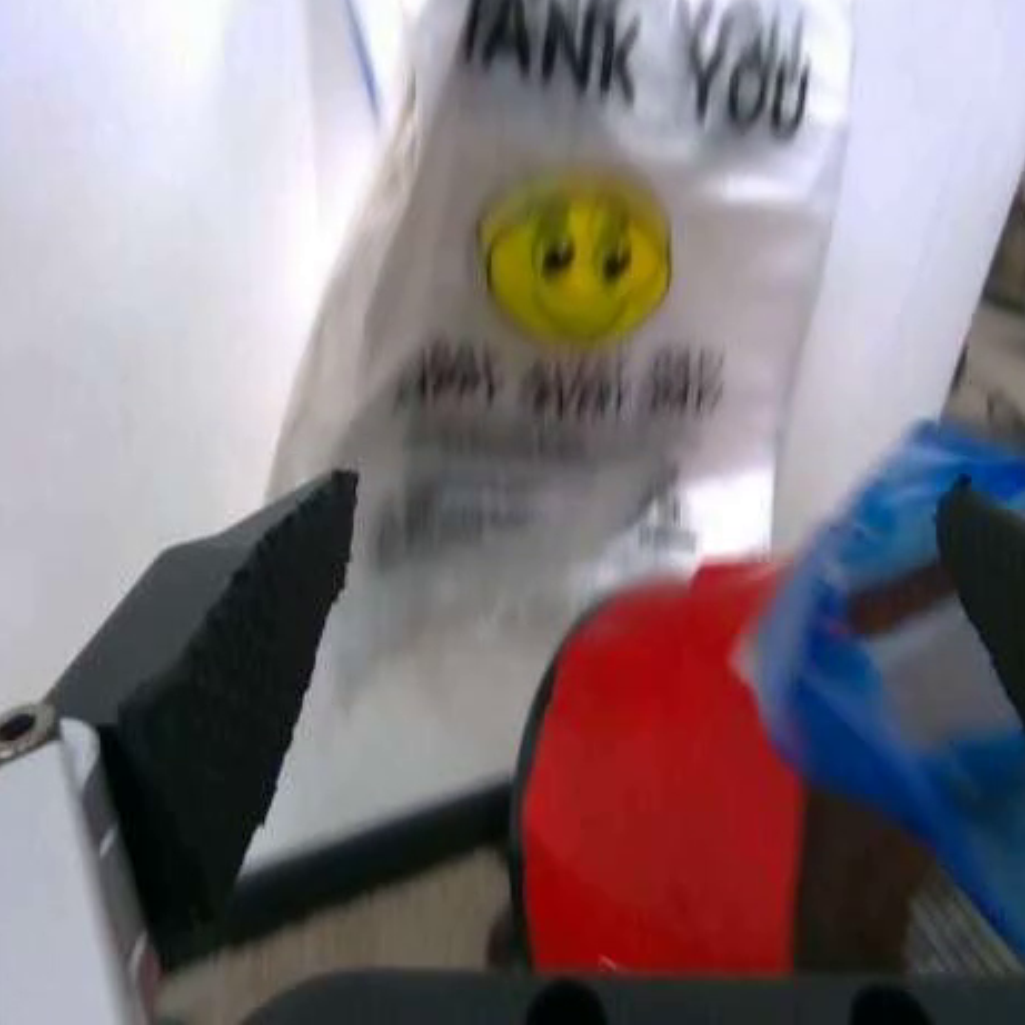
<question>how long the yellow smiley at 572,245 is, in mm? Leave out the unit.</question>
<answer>104</answer>
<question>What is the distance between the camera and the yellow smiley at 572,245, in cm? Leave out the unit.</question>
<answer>37.9</answer>
